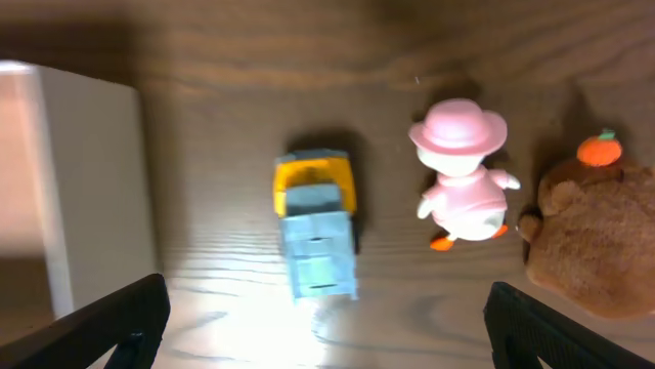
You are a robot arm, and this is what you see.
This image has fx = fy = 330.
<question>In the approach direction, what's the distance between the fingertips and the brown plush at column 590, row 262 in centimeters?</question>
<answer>11.1 centimetres</answer>
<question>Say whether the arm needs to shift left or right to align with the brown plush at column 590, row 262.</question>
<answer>right</answer>
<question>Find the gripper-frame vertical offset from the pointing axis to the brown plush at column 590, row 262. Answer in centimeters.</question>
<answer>7.2 centimetres down</answer>
